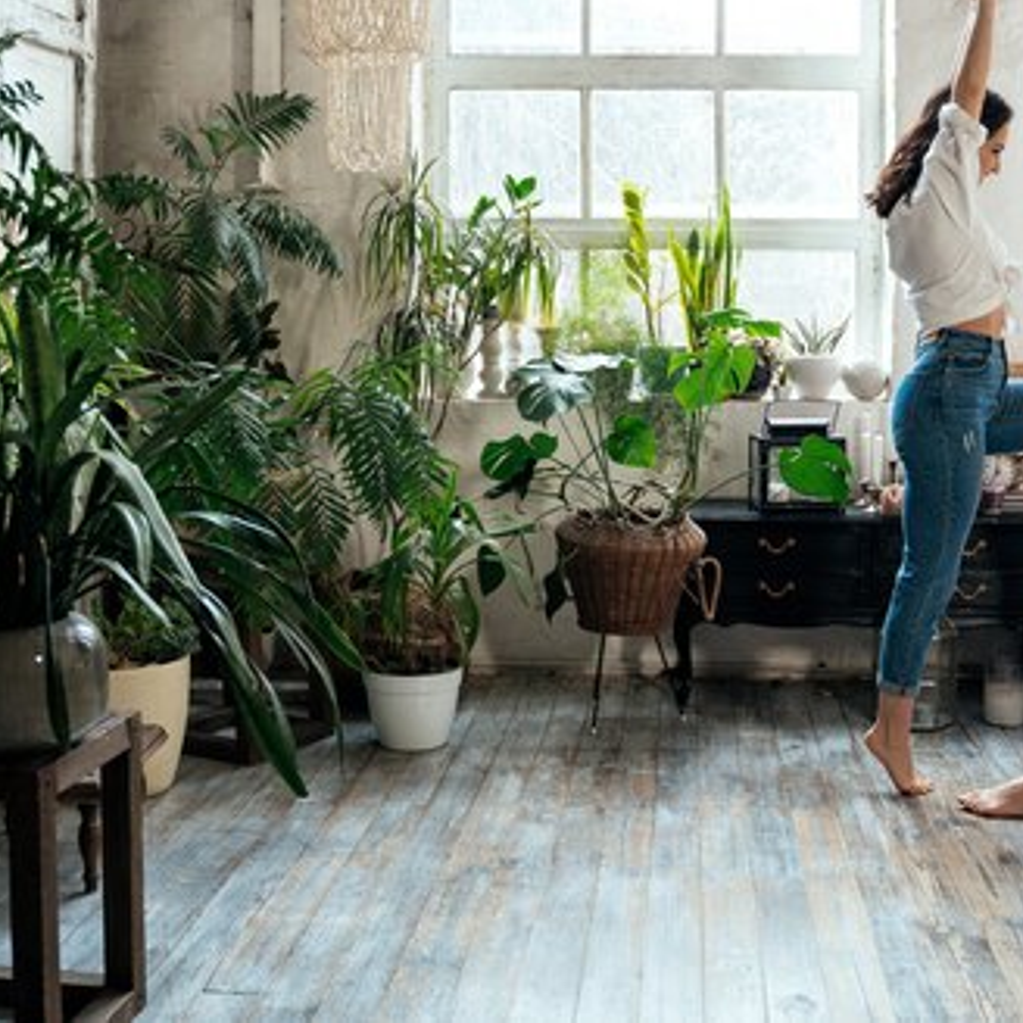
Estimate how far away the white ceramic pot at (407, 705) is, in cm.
444.5
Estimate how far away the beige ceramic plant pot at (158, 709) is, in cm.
402.0
